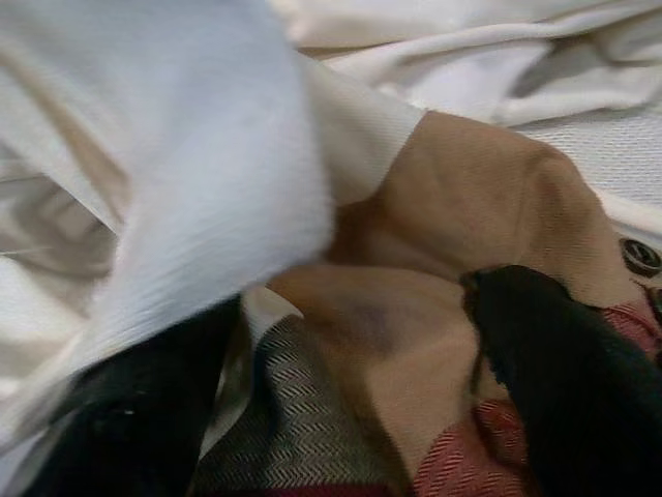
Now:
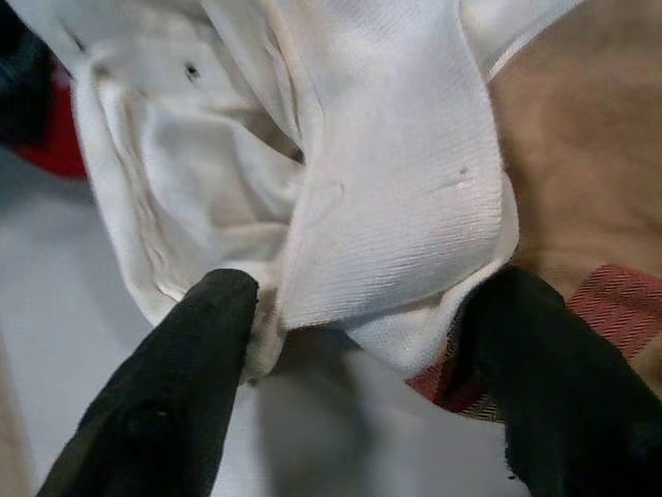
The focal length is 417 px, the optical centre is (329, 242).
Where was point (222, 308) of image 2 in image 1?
on the gripper
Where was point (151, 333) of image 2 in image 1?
on the gripper
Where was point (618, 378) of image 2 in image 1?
on the gripper
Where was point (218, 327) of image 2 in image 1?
on the gripper
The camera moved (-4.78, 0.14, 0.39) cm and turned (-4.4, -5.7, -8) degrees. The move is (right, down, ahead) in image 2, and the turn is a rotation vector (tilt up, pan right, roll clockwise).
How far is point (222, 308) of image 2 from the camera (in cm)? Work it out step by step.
Same point in image 1: it moves with the camera, so can't triangulate
Estimated depth ~ 8.4 cm
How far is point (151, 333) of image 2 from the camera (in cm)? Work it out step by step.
Same point in image 1: it moves with the camera, so can't triangulate
Estimated depth ~ 7.3 cm
